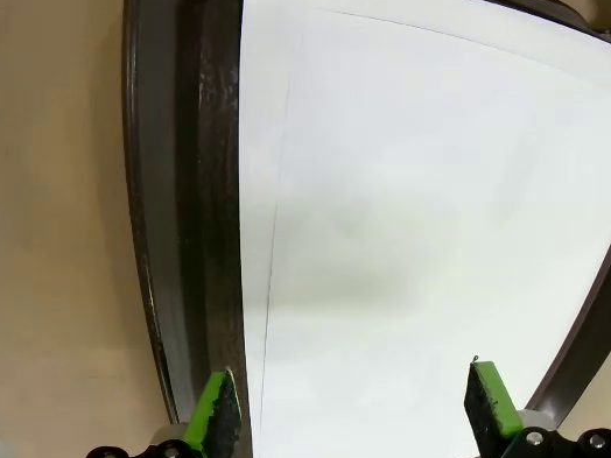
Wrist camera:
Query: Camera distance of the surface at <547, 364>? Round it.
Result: 0.26 m
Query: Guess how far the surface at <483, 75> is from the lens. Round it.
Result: 0.14 m
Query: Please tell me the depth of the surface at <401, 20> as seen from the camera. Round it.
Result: 0.12 m
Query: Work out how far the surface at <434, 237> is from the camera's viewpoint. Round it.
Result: 0.17 m
